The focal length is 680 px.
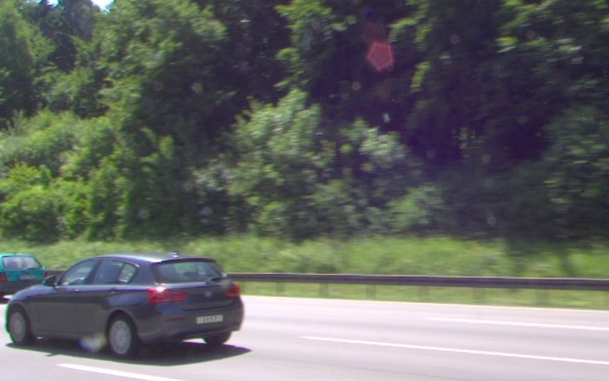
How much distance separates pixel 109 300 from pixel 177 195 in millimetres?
27797

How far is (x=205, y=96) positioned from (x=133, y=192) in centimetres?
659

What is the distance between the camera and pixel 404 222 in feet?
90.1

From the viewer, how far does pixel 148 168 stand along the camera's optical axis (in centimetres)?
3839

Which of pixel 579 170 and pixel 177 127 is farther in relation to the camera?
pixel 177 127

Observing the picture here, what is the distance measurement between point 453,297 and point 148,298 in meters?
14.5

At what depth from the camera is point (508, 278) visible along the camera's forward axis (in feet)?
72.1

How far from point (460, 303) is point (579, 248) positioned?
5.94 metres

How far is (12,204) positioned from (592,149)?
38.5 meters

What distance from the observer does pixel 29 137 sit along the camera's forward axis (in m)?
59.1

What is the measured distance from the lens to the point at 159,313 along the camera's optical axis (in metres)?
9.31

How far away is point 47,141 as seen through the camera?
57454mm

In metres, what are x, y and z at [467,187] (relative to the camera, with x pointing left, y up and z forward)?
(-6.59, 0.14, 26.84)

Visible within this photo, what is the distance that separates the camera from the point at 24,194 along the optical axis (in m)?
47.7

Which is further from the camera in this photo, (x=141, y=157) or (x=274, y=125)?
(x=141, y=157)

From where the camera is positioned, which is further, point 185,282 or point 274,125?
point 274,125

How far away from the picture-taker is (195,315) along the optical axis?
8.93 meters

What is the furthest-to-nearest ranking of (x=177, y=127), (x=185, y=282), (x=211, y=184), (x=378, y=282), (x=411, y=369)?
(x=177, y=127) → (x=211, y=184) → (x=378, y=282) → (x=185, y=282) → (x=411, y=369)

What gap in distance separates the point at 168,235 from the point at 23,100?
42.9 metres

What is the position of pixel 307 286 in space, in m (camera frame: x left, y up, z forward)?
(-0.18, -3.65, 26.82)

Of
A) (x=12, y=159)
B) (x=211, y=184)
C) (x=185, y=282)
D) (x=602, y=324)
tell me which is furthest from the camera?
(x=12, y=159)

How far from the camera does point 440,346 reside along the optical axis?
10.2 meters

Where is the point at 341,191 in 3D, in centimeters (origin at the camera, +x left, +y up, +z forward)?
(-163, -6, 2937)
